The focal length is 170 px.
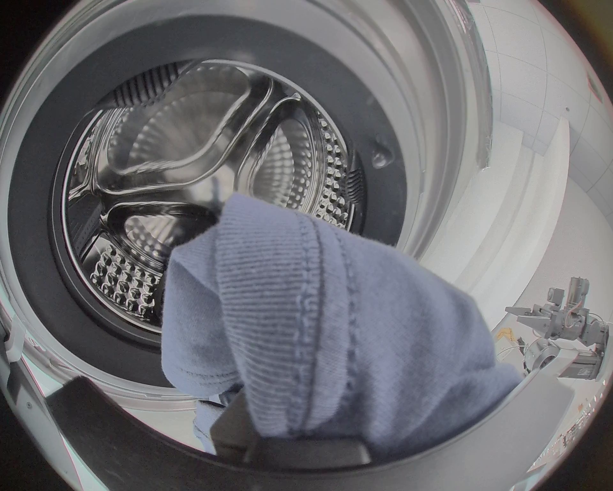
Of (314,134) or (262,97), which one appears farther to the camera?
(314,134)

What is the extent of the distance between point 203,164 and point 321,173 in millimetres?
268

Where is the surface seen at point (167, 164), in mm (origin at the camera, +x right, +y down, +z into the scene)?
(-237, -138, 213)

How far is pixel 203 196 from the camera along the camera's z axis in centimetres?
26.9

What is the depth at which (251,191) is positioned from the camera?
323mm

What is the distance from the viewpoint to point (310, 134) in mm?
341

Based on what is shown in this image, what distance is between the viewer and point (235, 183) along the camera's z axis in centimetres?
28.6

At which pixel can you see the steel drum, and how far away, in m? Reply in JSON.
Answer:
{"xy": [191, 185], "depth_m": 0.247}

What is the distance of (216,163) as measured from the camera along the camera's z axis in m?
0.249

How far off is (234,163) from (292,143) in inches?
5.98

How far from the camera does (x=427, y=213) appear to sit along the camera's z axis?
0.145 m

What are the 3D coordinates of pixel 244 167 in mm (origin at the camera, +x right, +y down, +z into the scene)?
(-117, -145, 281)

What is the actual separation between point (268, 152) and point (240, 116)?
0.090 meters

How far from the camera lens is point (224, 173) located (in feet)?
0.876

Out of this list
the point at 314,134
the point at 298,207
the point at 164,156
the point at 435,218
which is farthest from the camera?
the point at 298,207

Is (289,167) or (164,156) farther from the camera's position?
(289,167)

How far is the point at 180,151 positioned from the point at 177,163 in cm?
2.0

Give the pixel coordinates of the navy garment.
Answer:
[332,332]

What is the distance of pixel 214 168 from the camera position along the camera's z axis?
0.252 meters
